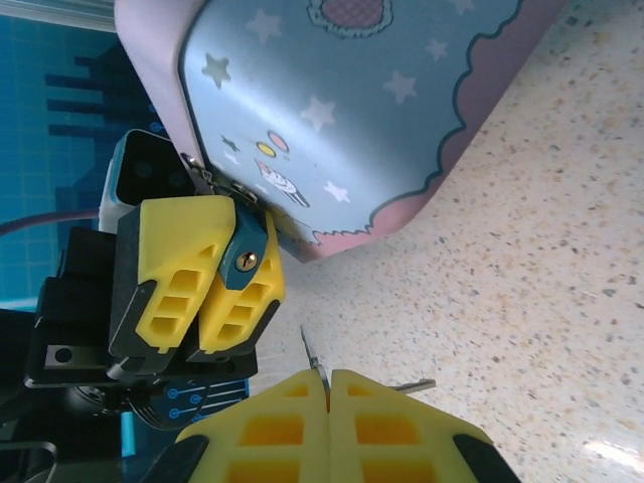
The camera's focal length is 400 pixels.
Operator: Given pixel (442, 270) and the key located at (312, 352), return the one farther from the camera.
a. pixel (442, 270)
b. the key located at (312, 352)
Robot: b.
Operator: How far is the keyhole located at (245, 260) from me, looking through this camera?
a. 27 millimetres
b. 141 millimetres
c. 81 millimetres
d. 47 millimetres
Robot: b.
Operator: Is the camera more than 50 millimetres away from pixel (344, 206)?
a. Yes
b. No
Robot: a.
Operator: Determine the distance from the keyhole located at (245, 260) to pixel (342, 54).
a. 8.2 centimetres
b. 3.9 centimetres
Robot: a.
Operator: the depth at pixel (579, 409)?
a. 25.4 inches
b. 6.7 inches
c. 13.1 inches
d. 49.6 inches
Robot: b.
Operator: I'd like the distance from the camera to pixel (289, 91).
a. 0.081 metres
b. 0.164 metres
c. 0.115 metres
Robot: a.
